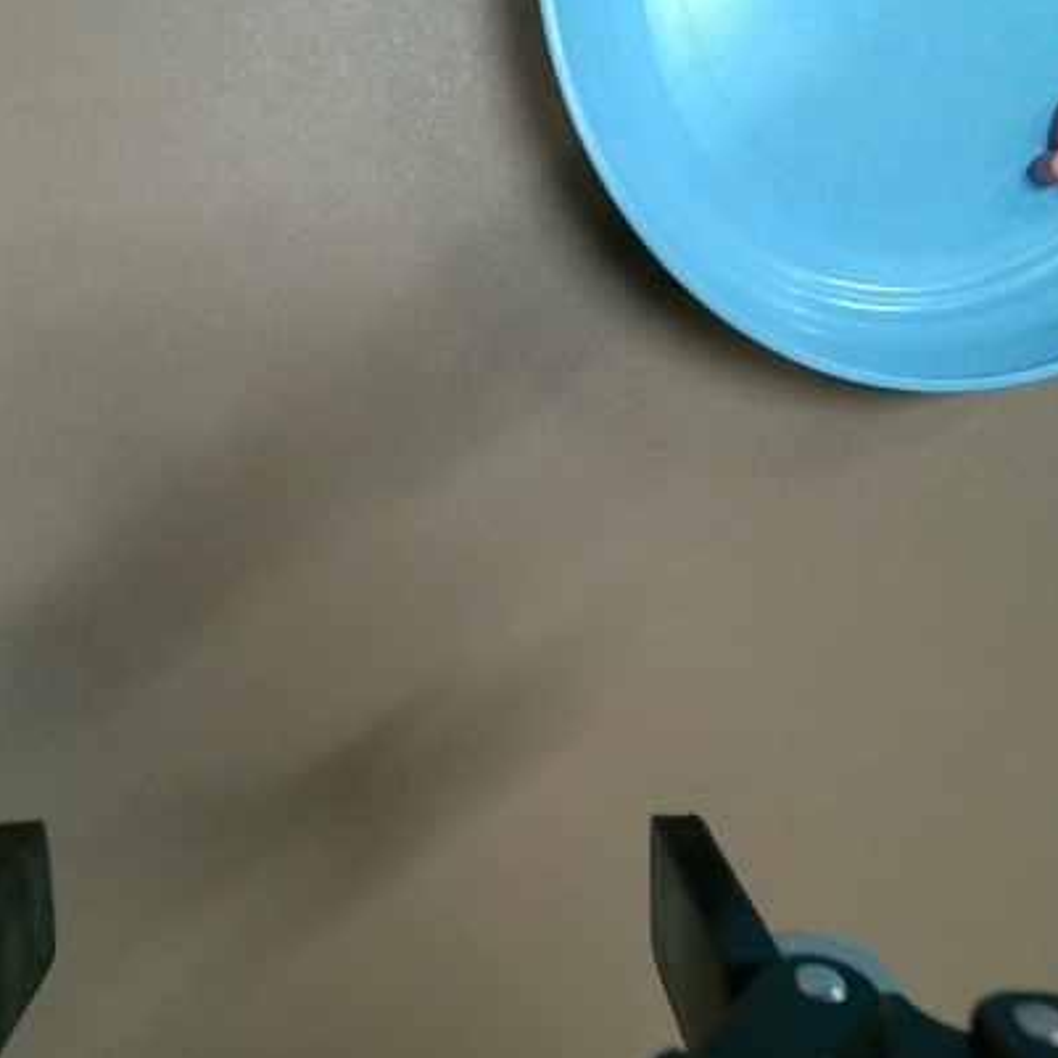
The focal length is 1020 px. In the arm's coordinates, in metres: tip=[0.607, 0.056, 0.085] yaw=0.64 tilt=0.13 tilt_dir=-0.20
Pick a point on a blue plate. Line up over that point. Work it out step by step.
Blue plate: at (816, 101)
Spot straight below the gripper: (339, 626)
Error right in the image ≈ 0.112 m
Error up in the image ≈ 0.122 m
Image right, in the arm's axes = (cos(yaw), sin(yaw)) = (cos(0.64), sin(0.64)) = (0.802, 0.597)
Image up, in the arm's axes = (-sin(yaw), cos(yaw)) = (-0.597, 0.802)
Move = error right × image right + error up × image up = 0.112 × (0.802, 0.597) + 0.122 × (-0.597, 0.802) = (0.017, 0.165) m
Target = tip + move = (0.607, 0.056) + (0.017, 0.165) = (0.624, 0.221) m
Distance to move = √(0.017² + 0.165²) = 0.166 m
Already lined up (within 0.02 m)? 0.166 ≥ 0.02, so no
